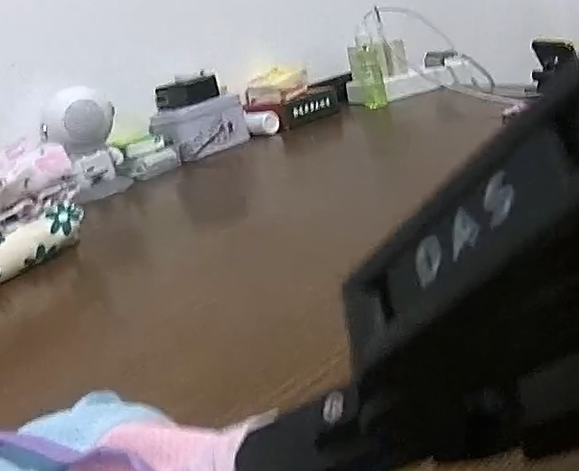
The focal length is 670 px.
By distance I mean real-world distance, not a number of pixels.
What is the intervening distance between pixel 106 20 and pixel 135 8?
43mm

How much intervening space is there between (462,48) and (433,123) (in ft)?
1.54

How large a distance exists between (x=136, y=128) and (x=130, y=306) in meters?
0.48

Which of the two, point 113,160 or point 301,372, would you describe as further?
point 113,160

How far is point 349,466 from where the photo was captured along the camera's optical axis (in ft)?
0.47

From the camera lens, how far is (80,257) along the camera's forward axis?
0.55 metres

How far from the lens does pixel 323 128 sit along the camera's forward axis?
817 millimetres

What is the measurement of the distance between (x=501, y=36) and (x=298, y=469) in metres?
1.20

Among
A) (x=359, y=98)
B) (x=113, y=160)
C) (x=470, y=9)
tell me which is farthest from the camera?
(x=470, y=9)

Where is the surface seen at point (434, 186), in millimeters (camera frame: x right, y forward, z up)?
(110, 517, 40)

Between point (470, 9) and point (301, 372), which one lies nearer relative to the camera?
point (301, 372)

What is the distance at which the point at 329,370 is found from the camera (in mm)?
291

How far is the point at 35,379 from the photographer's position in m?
0.35

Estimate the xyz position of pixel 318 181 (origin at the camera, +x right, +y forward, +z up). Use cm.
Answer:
(2.5, 59.3, 4.8)

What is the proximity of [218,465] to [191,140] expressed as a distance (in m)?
0.69

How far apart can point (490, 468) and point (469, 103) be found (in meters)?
0.68

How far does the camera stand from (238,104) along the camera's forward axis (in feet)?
2.79

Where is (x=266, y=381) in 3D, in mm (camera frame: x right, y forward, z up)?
(-10, 293, -64)

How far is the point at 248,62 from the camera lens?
92.9cm

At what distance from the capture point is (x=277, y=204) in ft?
1.81

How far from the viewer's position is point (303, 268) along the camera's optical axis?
411 mm

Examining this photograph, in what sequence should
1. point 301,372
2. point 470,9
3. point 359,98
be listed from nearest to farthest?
1. point 301,372
2. point 359,98
3. point 470,9
